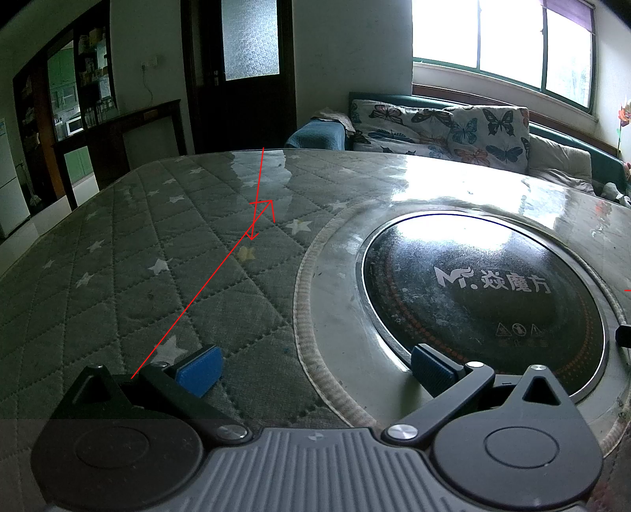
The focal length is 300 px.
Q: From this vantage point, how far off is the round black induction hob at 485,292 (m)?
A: 0.21
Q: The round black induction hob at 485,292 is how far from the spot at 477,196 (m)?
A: 0.21
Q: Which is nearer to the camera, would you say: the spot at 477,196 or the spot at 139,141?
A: spot at 477,196
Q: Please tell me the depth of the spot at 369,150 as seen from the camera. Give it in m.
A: 1.46
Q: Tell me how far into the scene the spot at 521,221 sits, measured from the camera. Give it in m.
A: 0.30
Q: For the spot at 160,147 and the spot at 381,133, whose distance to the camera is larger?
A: spot at 160,147
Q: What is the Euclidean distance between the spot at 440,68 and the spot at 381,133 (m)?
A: 1.13
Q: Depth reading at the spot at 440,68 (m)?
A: 1.81
